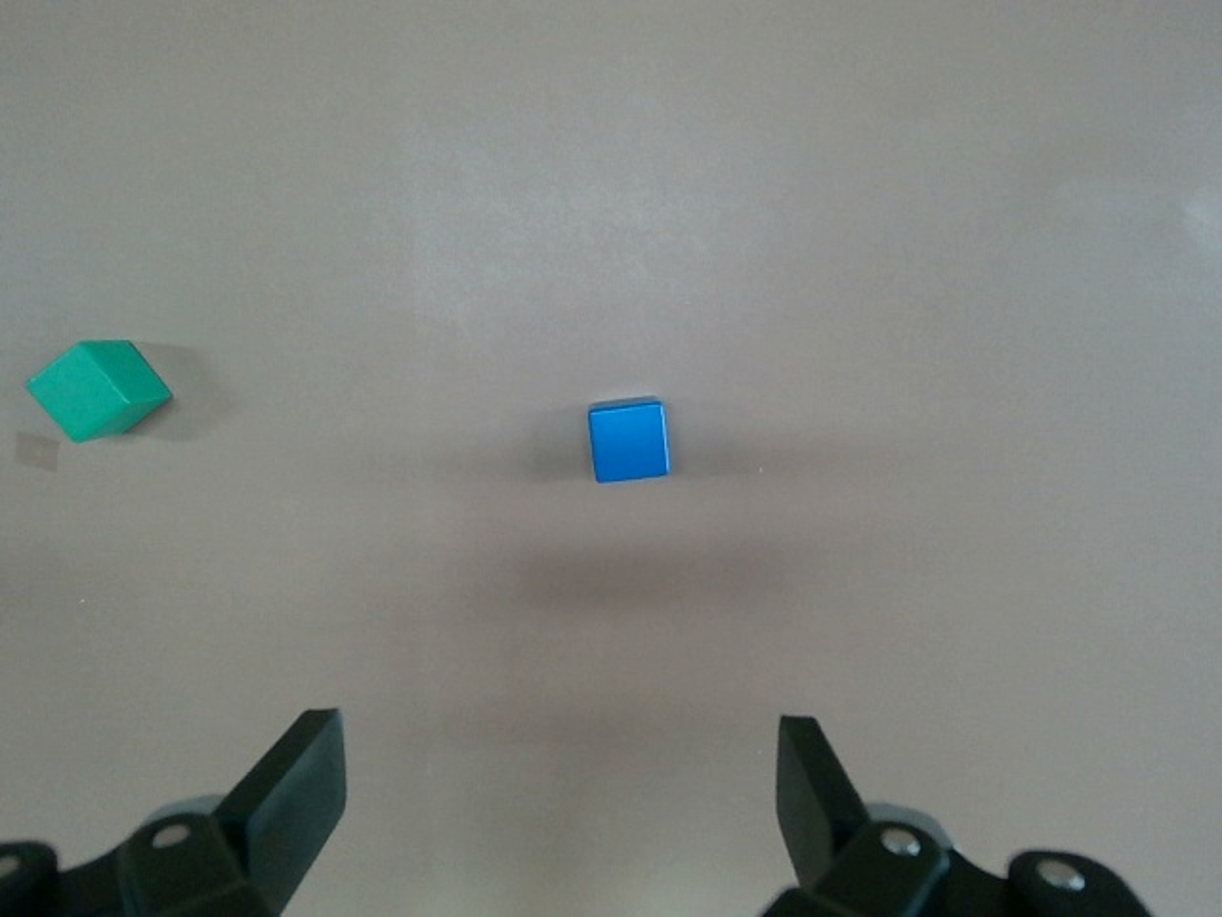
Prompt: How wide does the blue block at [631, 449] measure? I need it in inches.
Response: About 1.9 inches.

